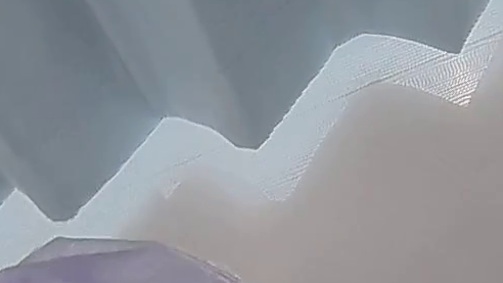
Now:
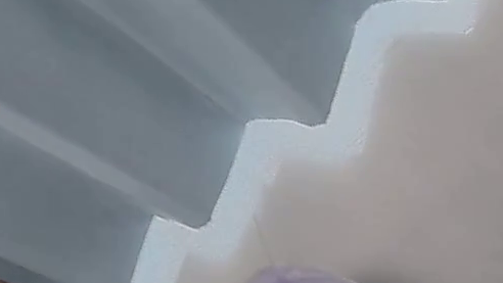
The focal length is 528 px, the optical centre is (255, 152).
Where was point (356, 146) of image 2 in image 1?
[282, 192]
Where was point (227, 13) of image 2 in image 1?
out of view
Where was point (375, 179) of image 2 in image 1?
[293, 237]
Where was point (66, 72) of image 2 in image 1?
out of view
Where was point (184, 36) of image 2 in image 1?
out of view
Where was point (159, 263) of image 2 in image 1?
out of view
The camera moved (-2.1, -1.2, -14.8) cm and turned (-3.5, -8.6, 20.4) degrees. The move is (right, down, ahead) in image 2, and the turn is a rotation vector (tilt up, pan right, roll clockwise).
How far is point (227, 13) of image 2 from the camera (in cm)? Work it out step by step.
Match in image 1: out of view, so can't triangulate
Estimated depth ≈ 52.0 cm
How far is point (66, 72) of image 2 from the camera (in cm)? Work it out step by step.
Match in image 1: out of view, so can't triangulate
Estimated depth ≈ 54.3 cm
